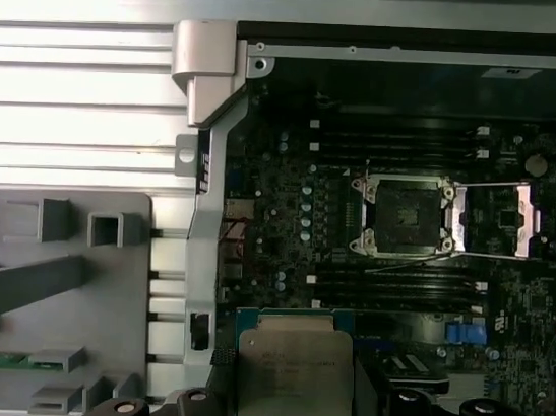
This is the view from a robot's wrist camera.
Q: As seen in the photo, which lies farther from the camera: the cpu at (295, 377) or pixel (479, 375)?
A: pixel (479, 375)
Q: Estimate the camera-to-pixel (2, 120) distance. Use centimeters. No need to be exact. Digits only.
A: 38
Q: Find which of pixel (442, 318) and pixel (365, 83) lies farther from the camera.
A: pixel (442, 318)
